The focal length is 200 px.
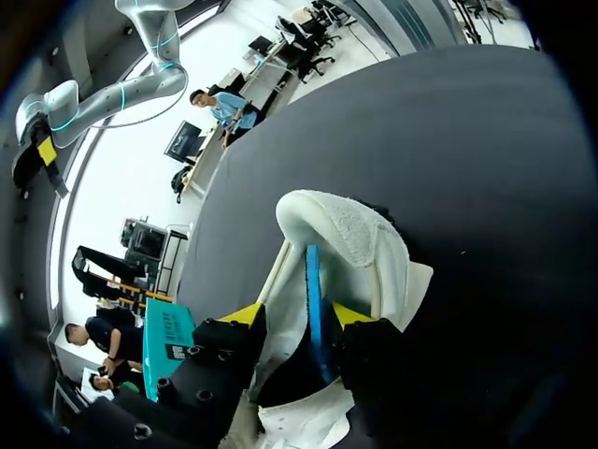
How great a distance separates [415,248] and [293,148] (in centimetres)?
28.7

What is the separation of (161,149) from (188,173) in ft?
2.311

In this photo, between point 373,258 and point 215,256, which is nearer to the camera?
point 373,258

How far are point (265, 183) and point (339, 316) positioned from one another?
330 mm

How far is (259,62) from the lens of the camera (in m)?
2.656

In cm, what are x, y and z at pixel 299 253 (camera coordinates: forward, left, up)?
(12.2, -0.1, -1.6)

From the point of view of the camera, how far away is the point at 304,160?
1.013 feet

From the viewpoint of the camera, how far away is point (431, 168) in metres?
0.150

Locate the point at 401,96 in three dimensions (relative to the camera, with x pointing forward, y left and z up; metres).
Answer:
(0.197, -0.142, 0.180)

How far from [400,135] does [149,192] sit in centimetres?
304.9

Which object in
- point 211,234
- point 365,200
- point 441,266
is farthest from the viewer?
point 211,234

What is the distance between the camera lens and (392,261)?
0.294 ft

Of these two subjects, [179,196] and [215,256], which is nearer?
[215,256]

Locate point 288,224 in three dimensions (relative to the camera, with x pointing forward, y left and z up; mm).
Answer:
(112, 5, 3)

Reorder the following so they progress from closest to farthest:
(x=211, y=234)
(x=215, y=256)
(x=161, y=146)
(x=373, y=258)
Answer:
(x=373, y=258) < (x=215, y=256) < (x=211, y=234) < (x=161, y=146)

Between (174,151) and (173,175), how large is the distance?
14.33 inches

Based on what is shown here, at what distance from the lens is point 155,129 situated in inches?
82.62

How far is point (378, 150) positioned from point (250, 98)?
3783mm

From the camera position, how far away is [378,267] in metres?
0.087

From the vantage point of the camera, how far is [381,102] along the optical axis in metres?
0.222

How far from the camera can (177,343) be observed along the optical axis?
1.055 feet

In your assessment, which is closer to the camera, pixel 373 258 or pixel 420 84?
pixel 373 258

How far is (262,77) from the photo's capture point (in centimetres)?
303.0
